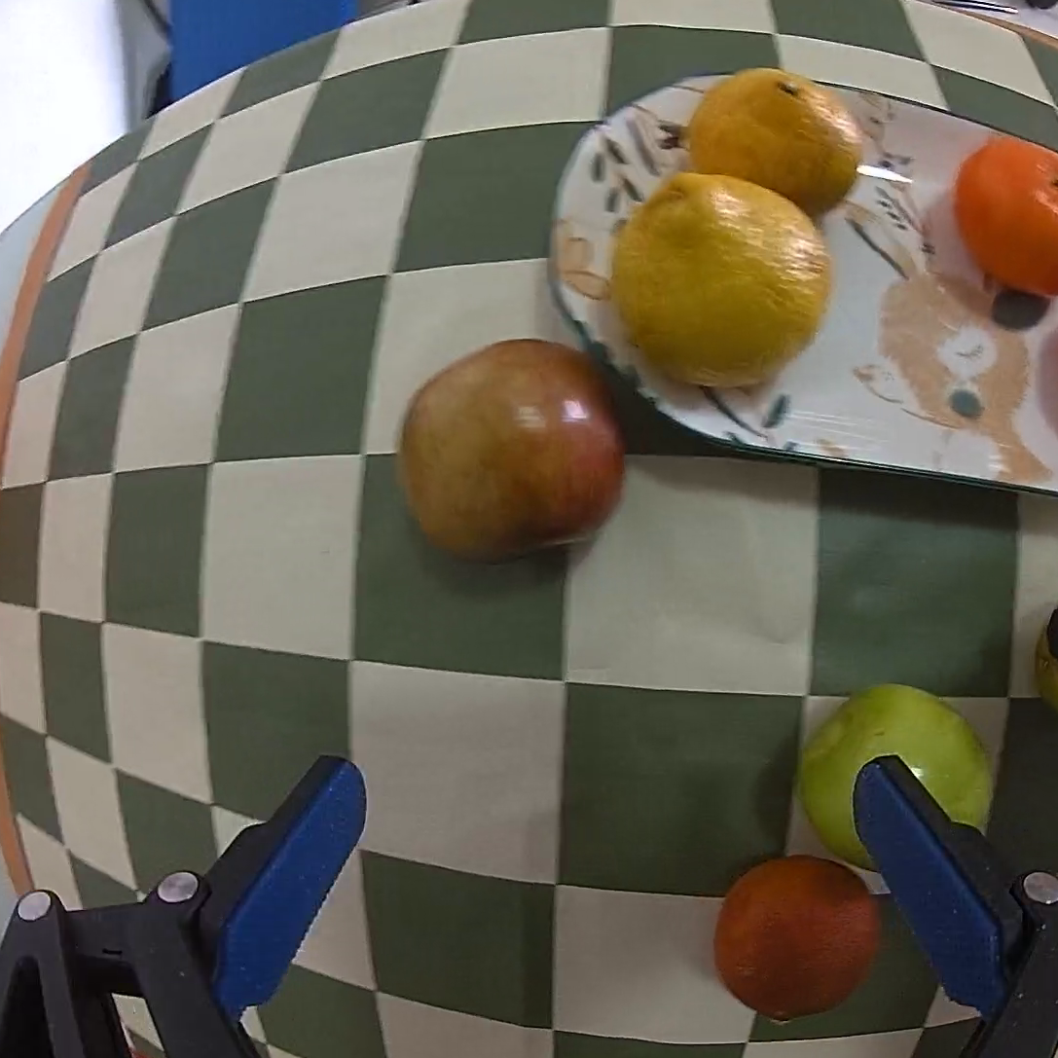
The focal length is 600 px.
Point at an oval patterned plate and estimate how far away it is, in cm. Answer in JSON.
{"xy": [913, 383], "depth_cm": 17.2}
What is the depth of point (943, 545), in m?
0.18
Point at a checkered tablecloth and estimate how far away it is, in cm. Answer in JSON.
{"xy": [310, 470], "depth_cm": 20.3}
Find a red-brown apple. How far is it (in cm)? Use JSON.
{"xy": [514, 451], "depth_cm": 13.6}
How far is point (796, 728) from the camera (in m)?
0.18
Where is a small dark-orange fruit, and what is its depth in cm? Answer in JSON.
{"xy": [796, 937], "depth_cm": 13.9}
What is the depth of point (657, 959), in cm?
18.8
